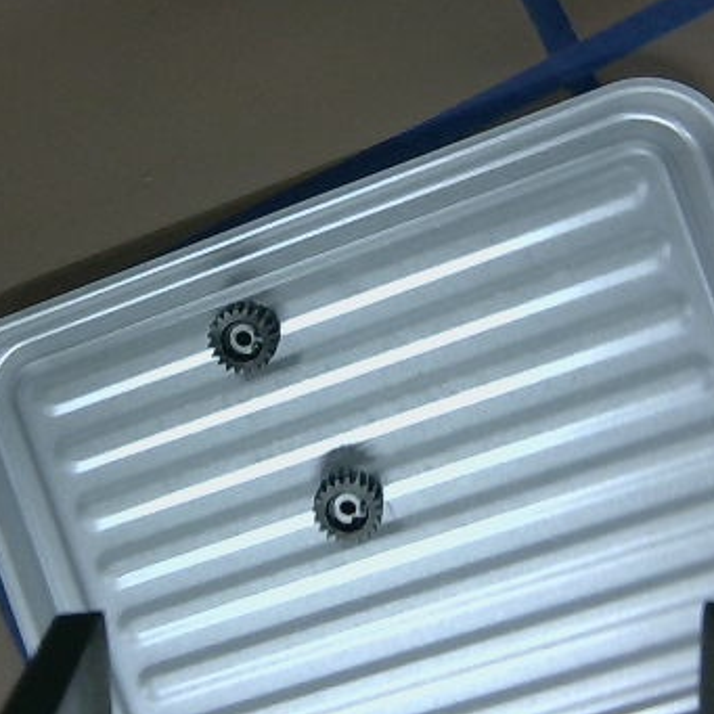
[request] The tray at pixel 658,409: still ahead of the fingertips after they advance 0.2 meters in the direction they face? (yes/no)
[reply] No.
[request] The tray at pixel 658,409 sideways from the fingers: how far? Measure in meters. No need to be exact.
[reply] 0.09 meters to the right.
